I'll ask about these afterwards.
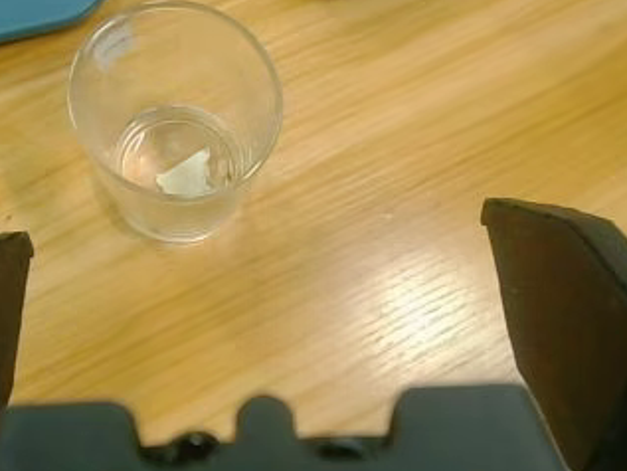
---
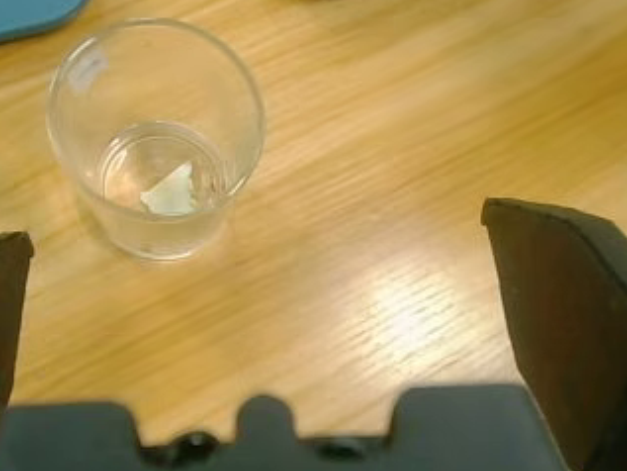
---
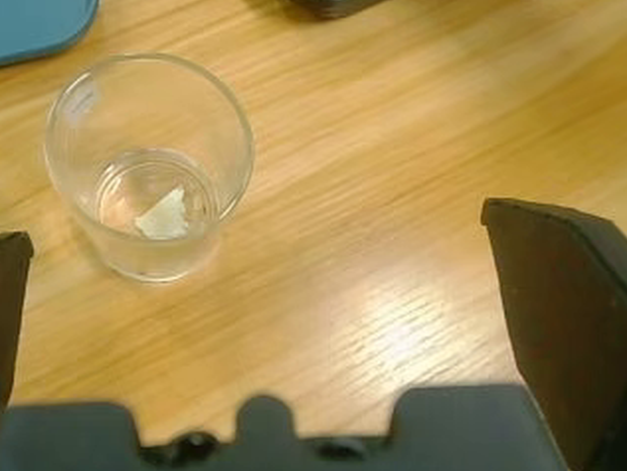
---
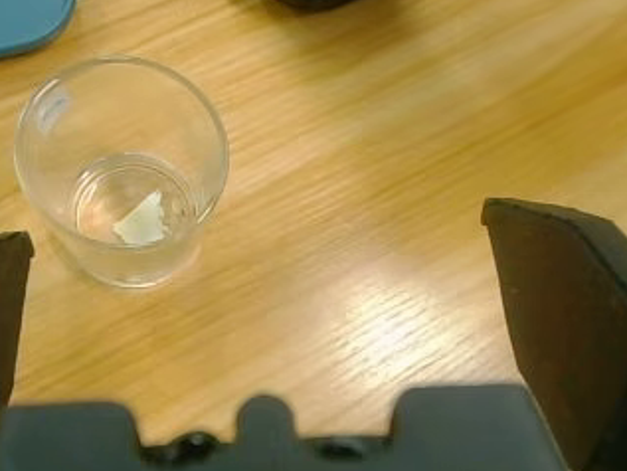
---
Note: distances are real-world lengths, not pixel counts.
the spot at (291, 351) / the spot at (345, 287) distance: 42 millimetres
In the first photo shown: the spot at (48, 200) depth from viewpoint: 258 millimetres
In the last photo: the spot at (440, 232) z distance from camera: 316 millimetres
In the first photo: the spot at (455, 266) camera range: 298 millimetres
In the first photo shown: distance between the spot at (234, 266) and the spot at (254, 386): 56 millimetres
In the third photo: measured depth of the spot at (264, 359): 273 millimetres
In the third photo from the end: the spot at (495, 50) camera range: 334 millimetres
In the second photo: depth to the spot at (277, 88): 298 millimetres
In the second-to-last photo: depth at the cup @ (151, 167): 284 millimetres
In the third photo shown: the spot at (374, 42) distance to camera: 336 millimetres
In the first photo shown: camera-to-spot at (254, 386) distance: 262 millimetres
